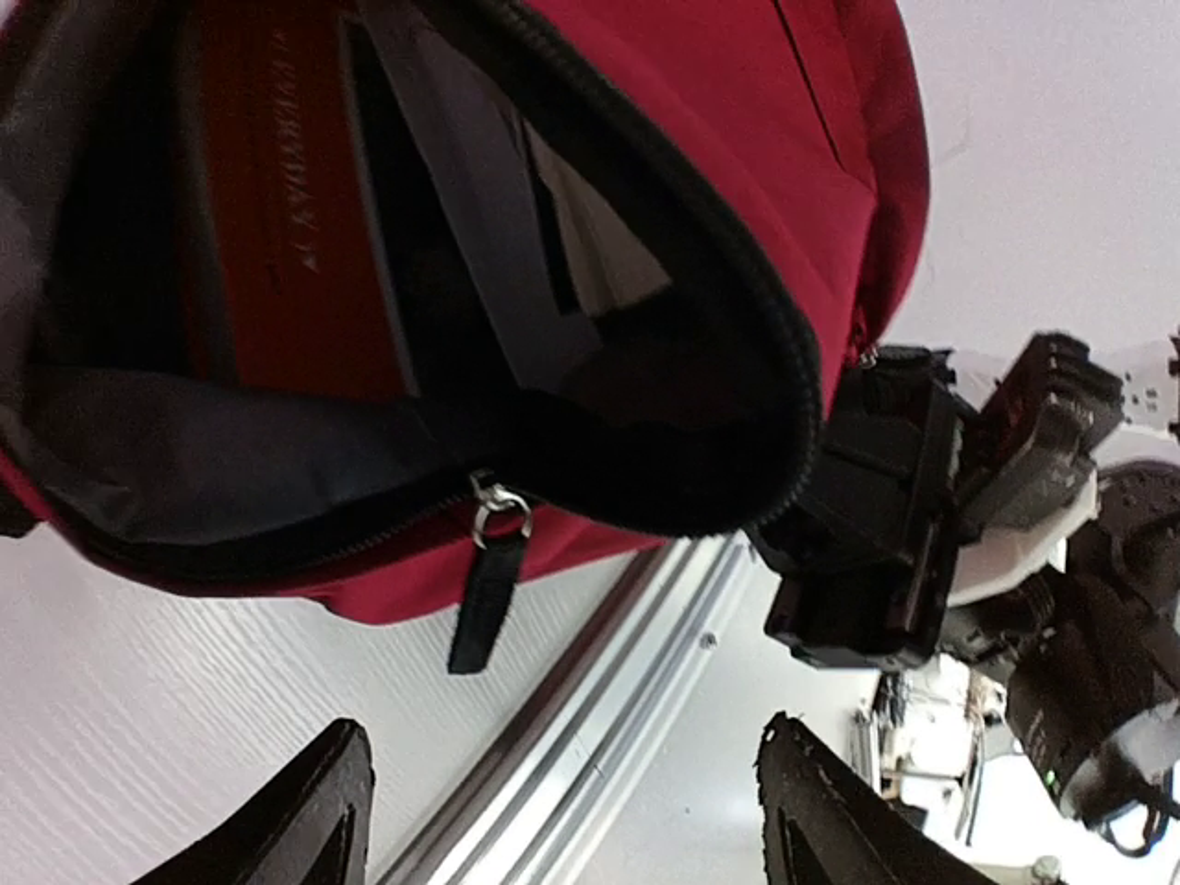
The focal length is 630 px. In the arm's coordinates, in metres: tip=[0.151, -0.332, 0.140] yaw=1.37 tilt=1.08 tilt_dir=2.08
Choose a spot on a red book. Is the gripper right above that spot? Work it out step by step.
Red book: pixel (275, 203)
Where the gripper would land: (225, 634)
Offset right in the picture ~ -0.016 m (measured in the arm's xy plane; from this camera angle, the point appears right of the landing spot)
Offset up in the picture ~ 0.121 m
Picture right, in the arm's axes = (cos(yaw), sin(yaw)) = (cos(1.37), sin(1.37)) = (0.199, 0.980)
Picture up, in the arm's axes = (-sin(yaw), cos(yaw)) = (-0.980, 0.199)
Move = offset right * picture right + offset up * picture up = -0.016 * (0.199, 0.980) + 0.121 * (-0.980, 0.199) = (-0.122, 0.008) m
New position = tip + move = (0.151, -0.332) + (-0.122, 0.008) = (0.029, -0.324) m
Length of the move = sqrt((-0.122)**2 + 0.008**2) = 0.122 m
Lined up (within 0.02 m)? 0.122 >= 0.02, so no
